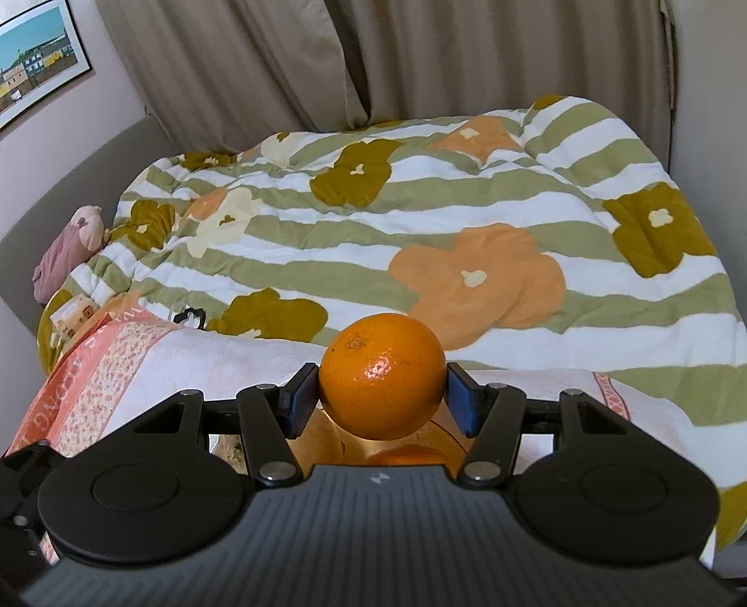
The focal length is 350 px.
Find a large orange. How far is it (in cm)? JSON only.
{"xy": [382, 371], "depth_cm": 12.2}
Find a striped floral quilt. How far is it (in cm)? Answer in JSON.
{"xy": [535, 235], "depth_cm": 53.0}
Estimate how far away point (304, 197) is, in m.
0.864
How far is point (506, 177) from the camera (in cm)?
61.0
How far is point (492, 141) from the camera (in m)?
0.815
